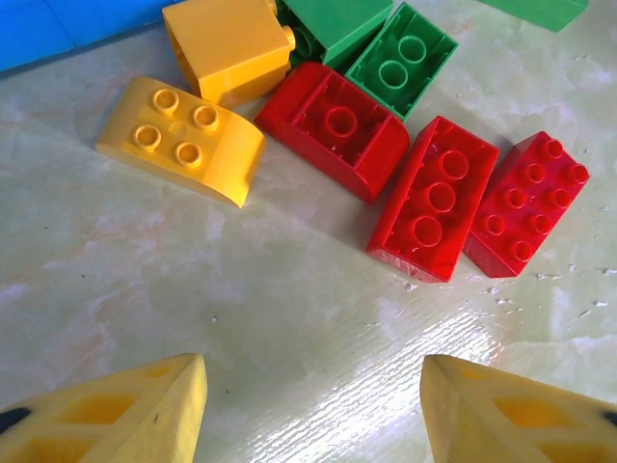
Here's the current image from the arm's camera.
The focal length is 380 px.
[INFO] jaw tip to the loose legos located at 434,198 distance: 93 mm
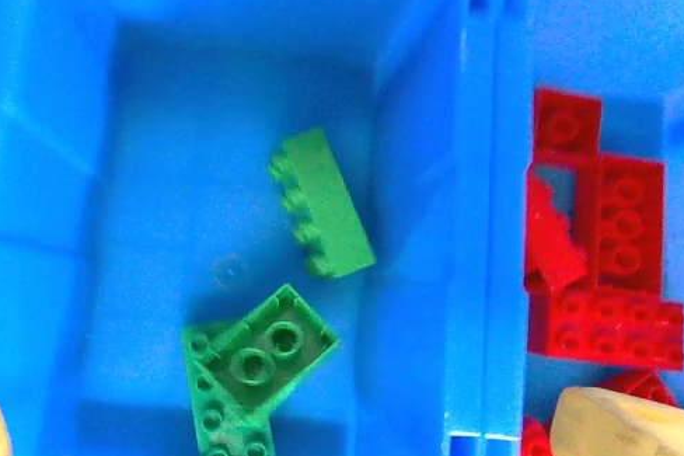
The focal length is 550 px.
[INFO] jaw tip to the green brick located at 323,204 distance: 148 mm
